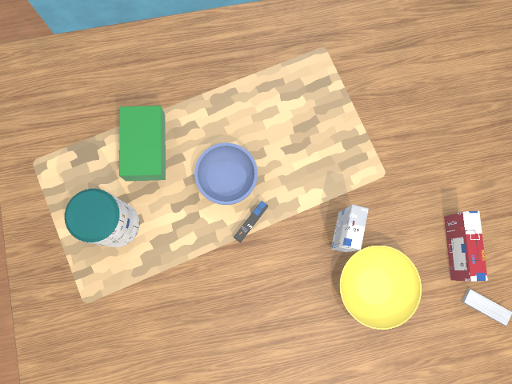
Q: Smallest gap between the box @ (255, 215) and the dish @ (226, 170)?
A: 1.9 cm
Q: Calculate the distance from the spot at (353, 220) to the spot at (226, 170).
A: 20.6 cm
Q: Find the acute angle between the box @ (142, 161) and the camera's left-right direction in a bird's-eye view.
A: 88°
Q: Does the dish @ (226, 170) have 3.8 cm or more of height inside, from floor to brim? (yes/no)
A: No
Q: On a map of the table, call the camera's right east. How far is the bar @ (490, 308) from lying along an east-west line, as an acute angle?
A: 29°
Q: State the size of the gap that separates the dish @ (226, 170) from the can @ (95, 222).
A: 9.6 cm
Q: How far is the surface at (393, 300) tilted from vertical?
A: 59°
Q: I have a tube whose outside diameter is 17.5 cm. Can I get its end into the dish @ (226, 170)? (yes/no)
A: No
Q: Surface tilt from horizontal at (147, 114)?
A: 0°
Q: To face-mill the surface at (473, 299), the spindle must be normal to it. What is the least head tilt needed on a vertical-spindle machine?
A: 0°
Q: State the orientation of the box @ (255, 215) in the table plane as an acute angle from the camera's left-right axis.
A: 53°
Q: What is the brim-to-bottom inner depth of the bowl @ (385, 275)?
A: 3.1 cm
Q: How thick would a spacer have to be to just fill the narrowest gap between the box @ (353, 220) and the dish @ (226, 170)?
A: 13.0 cm
